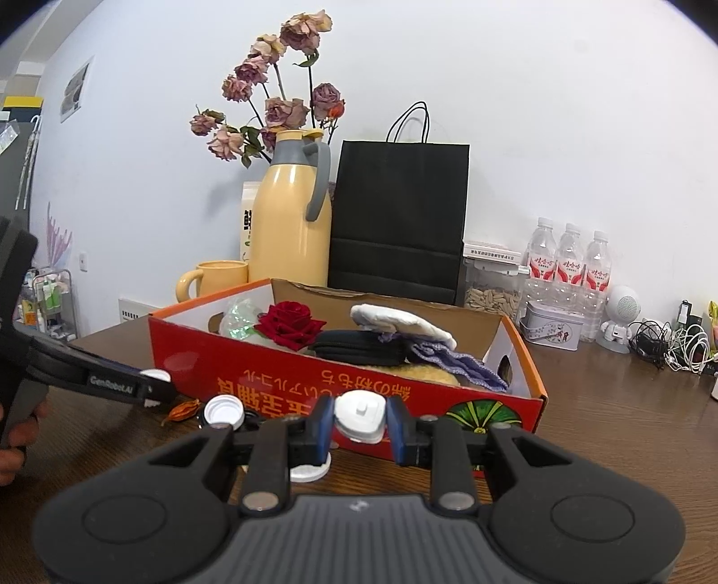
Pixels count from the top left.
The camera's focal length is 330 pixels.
please estimate depth for the orange dried bud at (184,409)
Give it in inches. ~9.5 inches
From where this photo was taken, how far away is the surface at (236,216)? Give it in inches. ~32.7 inches
What's the range from the camera to the surface at (418,305)? Give it in inches. ~16.4 inches
